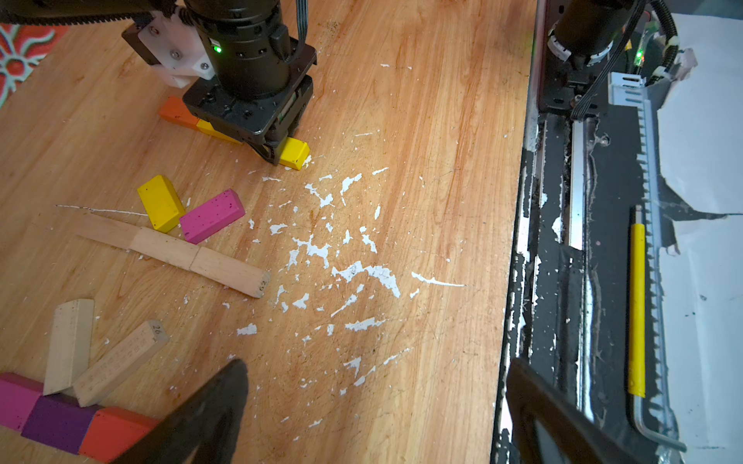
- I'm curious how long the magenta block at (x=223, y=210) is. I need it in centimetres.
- 6.5 cm
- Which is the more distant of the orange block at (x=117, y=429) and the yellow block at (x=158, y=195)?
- the yellow block
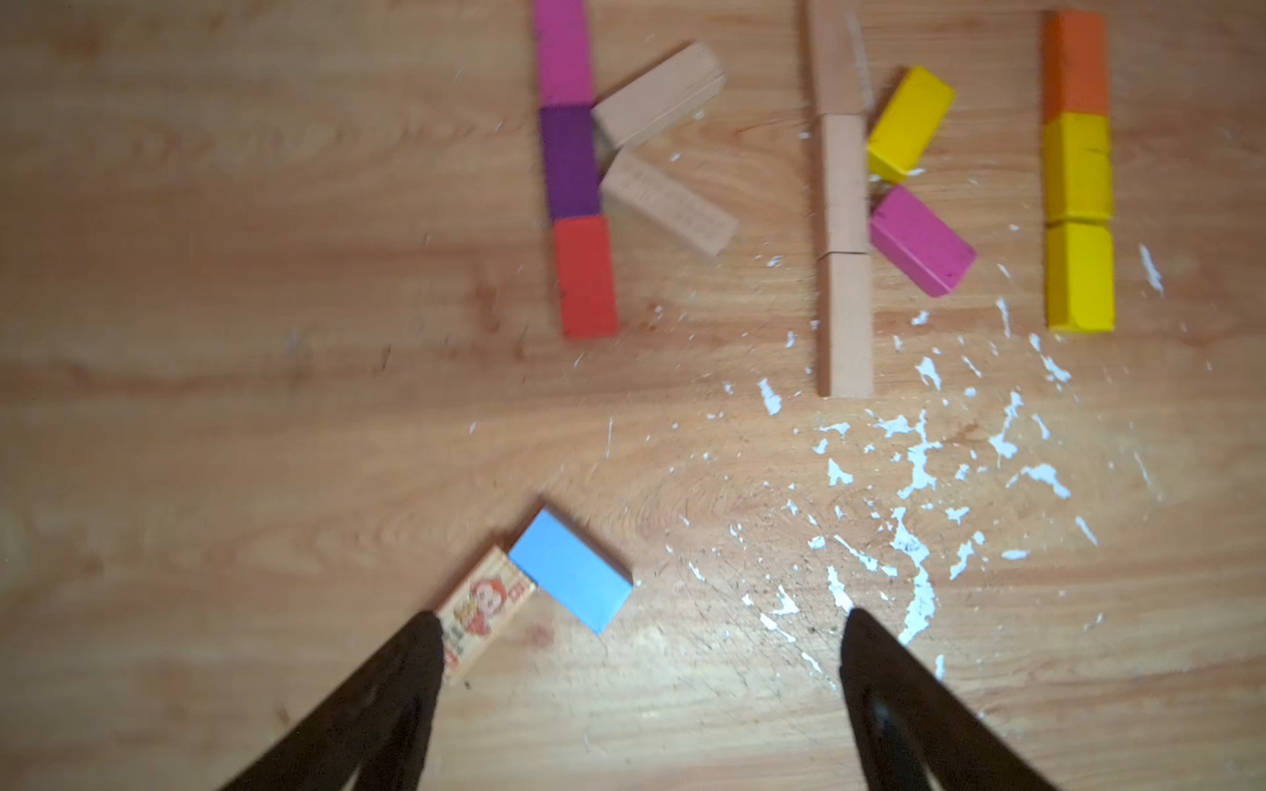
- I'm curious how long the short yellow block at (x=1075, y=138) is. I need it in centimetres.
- 6.4 cm
